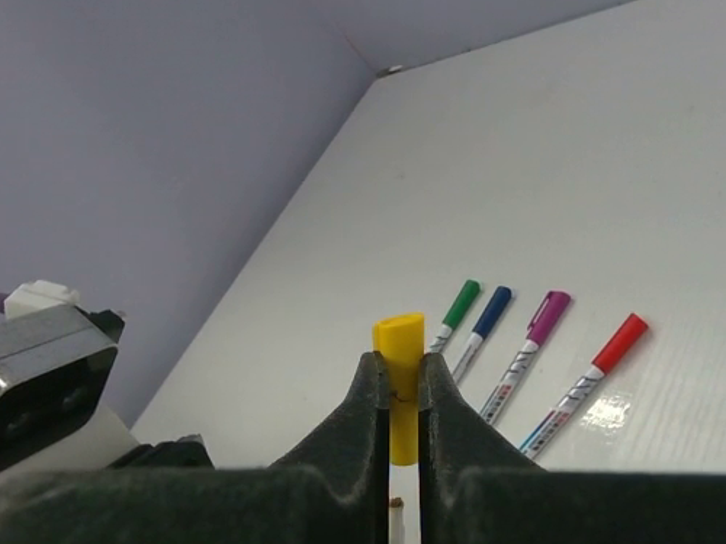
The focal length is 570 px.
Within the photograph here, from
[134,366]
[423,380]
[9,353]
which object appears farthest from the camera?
[134,366]

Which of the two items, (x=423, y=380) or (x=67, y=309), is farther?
(x=67, y=309)

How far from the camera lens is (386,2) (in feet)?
2.616

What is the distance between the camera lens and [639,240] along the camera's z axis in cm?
37.0

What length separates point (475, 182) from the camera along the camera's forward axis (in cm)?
54.6

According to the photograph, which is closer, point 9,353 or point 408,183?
point 9,353

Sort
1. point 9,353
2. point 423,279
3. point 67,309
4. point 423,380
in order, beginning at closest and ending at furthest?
point 423,380 < point 9,353 < point 67,309 < point 423,279

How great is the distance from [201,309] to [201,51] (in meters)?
0.342

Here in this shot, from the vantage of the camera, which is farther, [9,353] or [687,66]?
[687,66]

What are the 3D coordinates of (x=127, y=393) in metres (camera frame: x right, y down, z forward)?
(-0.306, 0.159, 0.756)

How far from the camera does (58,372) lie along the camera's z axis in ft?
0.549

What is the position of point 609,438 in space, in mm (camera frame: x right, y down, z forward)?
(136, 92, 300)

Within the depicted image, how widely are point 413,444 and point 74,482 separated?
0.093 metres

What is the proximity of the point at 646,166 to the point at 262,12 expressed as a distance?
61.1 centimetres

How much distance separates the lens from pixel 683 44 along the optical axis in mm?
466

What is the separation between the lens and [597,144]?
460 mm

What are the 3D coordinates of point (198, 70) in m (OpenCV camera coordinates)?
(-0.215, -0.264, 0.780)

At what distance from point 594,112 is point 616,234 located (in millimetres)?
154

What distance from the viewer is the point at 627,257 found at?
1.204 ft

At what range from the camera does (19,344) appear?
16.5 cm

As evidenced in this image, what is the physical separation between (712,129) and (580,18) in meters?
0.308

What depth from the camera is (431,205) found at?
0.573m

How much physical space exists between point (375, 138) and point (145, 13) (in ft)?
1.042
